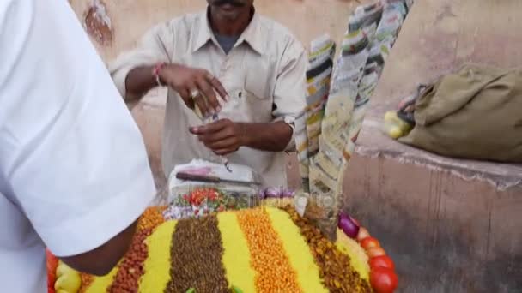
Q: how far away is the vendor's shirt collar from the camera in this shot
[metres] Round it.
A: 2.4 m
